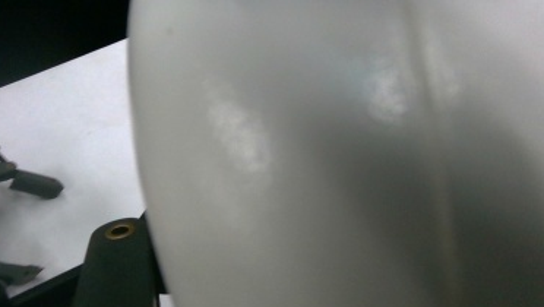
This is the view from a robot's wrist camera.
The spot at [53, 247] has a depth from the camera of 29.0 cm.
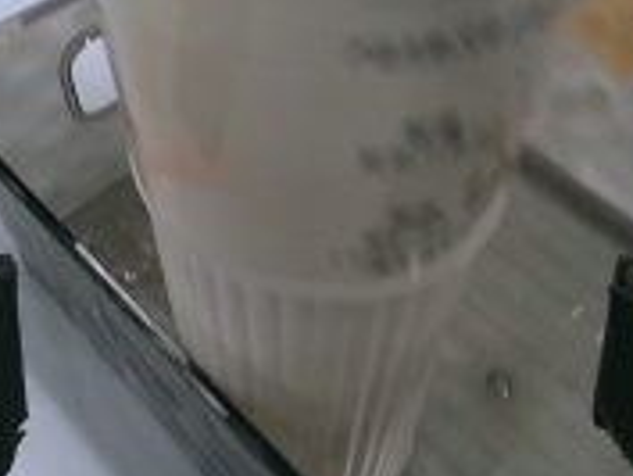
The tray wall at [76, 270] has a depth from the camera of 15.2 cm.
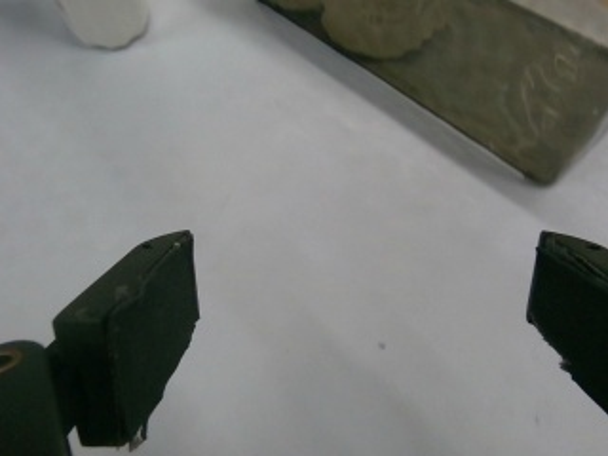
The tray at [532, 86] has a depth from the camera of 18.2 cm.
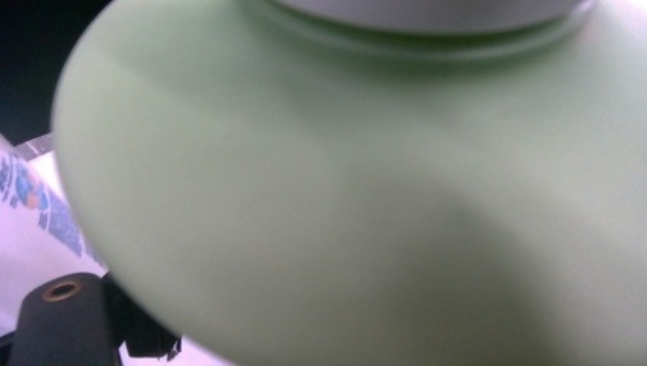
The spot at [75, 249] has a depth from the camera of 21.4 cm.
